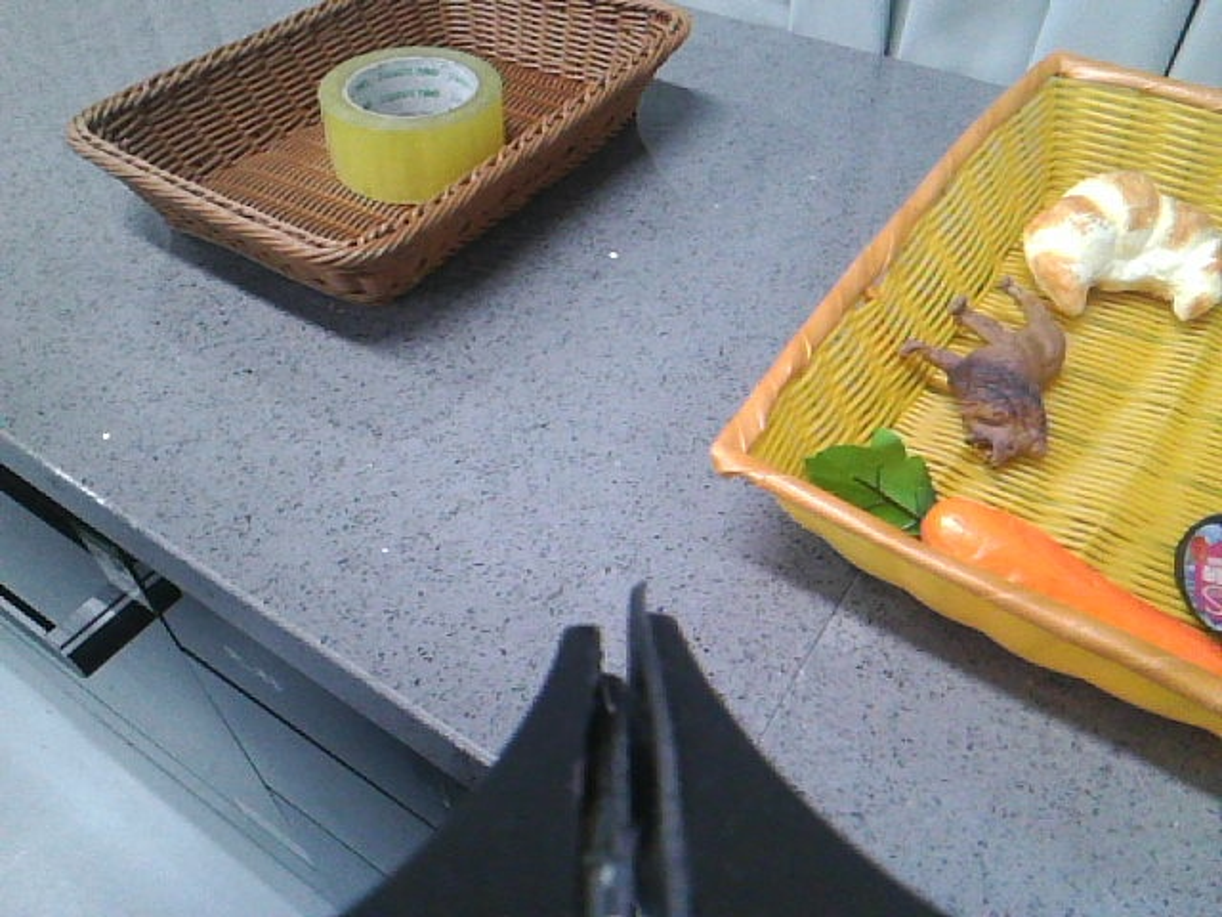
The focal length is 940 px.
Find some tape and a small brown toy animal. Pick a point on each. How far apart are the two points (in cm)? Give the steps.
Tape: pixel (413, 115), depth ≈ 59.7 cm
Small brown toy animal: pixel (999, 381), depth ≈ 42.0 cm
Gap across the image ≈ 34.5 cm
Depth gap = 59.7 − 42.0 = 17.7 cm
Distance = √(gap across the image² + depth gap²) = √(34.5² + 17.7²) = 38.8 cm
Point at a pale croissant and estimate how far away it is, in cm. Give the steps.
Pixel: (1117, 234)
Edges: (1121, 290), (1127, 173)
Size in pixels = √((1127 − 1121)² + (290 − 173)²) = 117 px
Physical size ≈ 5.9 cm
Depth = focal length × physical size ÷ size in pixels = 940 × 5.9 ÷ 117 = 47.4 cm
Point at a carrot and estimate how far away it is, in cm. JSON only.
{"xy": [974, 533], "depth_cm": 35.5}
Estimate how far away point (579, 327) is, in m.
0.515
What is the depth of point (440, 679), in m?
0.366
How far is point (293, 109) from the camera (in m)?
0.646
